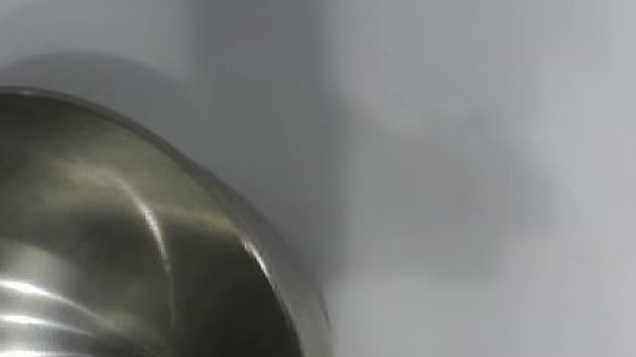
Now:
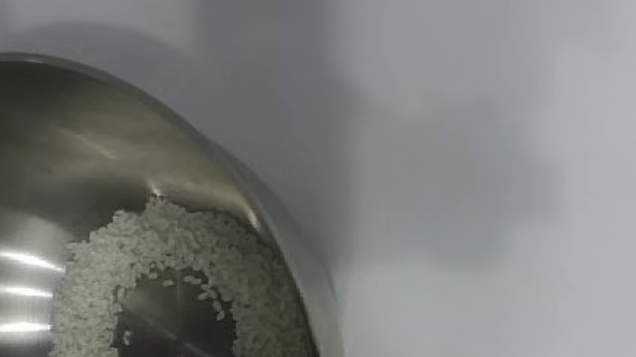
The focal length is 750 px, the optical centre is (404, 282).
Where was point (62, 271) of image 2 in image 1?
[58, 298]
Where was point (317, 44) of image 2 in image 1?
[305, 69]
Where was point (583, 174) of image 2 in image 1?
[570, 190]
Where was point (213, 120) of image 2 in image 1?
[204, 146]
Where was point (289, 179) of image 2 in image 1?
[280, 202]
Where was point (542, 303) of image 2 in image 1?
[533, 318]
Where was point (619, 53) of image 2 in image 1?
[600, 71]
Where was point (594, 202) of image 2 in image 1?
[581, 217]
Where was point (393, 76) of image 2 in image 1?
[380, 99]
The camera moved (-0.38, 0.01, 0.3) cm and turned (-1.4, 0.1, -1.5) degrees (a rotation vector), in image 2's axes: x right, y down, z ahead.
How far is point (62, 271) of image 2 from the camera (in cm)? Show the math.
Same point in image 1: (58, 298)
Lens distortion: small
With the camera's turn undone = (58, 298) rotated by (1.4, -0.1, 1.5) degrees = (56, 271)
Parallax in x = 56 - 62 = -6 px, too small to triangulate
Depth by eye ≈ 32.0 cm
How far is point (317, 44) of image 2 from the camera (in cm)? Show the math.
Same point in image 1: (305, 69)
Lens distortion: small
With the camera's turn undone = (305, 69) rotated by (1.4, -0.1, 1.5) degrees = (309, 46)
Parallax in x = 309 - 317 = -8 px, too small to triangulate
Depth by eye ≈ 31.2 cm
